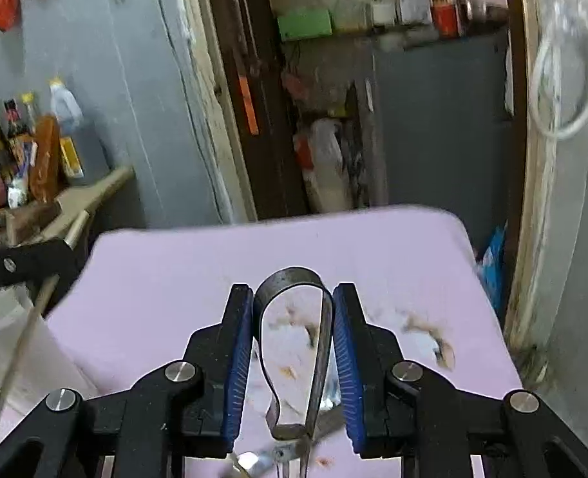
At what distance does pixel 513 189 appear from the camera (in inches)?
35.91

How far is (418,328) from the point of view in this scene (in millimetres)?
325

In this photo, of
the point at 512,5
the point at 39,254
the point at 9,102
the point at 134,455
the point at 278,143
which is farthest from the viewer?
the point at 278,143

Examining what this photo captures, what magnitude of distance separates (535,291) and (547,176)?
0.34 m

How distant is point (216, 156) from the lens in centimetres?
83.3

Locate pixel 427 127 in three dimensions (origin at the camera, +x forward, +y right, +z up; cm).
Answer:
(109.1, 39.8, 32.3)

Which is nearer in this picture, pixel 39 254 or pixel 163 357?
pixel 39 254

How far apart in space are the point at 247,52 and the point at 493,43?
917mm

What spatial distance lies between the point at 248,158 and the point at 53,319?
0.61 metres

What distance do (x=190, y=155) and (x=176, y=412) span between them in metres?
0.82

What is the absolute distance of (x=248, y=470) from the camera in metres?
0.24

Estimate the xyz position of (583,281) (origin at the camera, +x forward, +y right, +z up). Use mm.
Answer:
(782, 709, -125)

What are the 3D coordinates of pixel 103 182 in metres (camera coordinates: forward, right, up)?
(0.788, -0.416, 0.115)

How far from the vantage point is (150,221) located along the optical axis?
0.93m

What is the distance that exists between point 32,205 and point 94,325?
1.451 feet

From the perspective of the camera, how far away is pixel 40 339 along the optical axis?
238 mm

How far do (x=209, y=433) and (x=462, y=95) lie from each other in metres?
1.18

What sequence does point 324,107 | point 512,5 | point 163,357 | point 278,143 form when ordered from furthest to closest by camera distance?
point 324,107 > point 278,143 > point 512,5 > point 163,357

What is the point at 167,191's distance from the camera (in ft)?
2.90

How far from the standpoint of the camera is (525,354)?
102.6 cm

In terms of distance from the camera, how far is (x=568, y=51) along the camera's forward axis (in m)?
0.59

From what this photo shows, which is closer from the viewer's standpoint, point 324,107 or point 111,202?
point 111,202
